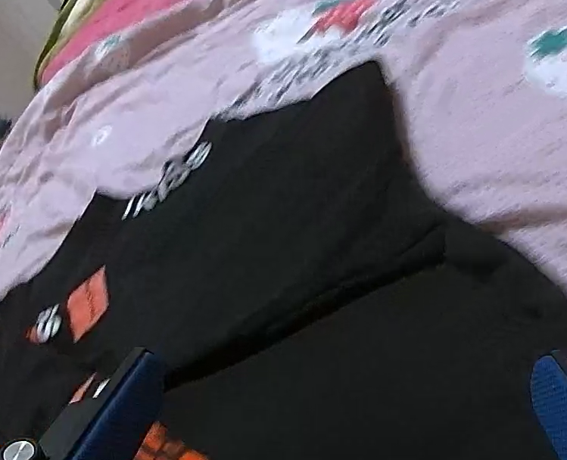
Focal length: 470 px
I'd like the distance from the camera to point (191, 37). (Unit: cm)
Answer:
67
How far would I have to move to get from point (324, 150) to point (26, 81) in a straight line in cm?
Answer:
336
Tell me which of point (324, 150) and point (483, 141) sits nearer to the lens.
Answer:
point (483, 141)
For this image, is point (392, 180) less than 30 cm away from the camera? Answer yes or no.
Answer:
Yes
Distance of point (561, 231) from the lens in cm?
Answer:
16
Judging from the image, how far is point (392, 180) from point (399, 282) in cm?
Answer:
6
Measure point (191, 37) to point (561, 231), straight line. (Unit: cm)
Answer:
64
